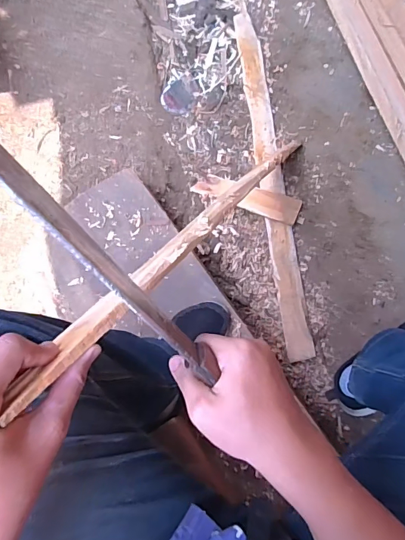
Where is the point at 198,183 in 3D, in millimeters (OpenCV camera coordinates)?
(-9, -206, 959)

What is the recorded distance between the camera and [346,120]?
860 millimetres

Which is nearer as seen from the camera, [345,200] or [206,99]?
[345,200]

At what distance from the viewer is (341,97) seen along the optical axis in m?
0.86

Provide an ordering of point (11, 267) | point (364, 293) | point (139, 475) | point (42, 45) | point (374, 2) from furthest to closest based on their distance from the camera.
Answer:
point (42, 45)
point (11, 267)
point (364, 293)
point (374, 2)
point (139, 475)

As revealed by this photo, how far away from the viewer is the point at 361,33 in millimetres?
746

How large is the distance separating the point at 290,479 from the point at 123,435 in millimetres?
180

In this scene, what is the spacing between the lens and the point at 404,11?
25.64 inches

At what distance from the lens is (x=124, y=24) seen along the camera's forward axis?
3.286ft

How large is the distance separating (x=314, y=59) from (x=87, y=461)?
90.7 centimetres

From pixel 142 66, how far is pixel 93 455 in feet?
2.97

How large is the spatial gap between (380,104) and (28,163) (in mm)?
788

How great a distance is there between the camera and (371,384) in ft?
2.06

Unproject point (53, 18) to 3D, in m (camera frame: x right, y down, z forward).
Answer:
(-0.385, -0.654, 1.041)

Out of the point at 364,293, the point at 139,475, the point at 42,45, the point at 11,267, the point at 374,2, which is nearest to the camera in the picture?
the point at 139,475

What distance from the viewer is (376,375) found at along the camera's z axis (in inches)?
23.92

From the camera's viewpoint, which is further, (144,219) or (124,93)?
(124,93)

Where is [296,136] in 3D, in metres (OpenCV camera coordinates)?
(0.221, -0.314, 0.925)

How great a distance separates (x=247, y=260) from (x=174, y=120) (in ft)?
1.30

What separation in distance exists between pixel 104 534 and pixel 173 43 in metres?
1.03

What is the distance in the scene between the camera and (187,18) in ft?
3.34

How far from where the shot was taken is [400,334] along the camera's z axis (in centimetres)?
67.3

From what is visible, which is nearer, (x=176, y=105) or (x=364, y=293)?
(x=364, y=293)
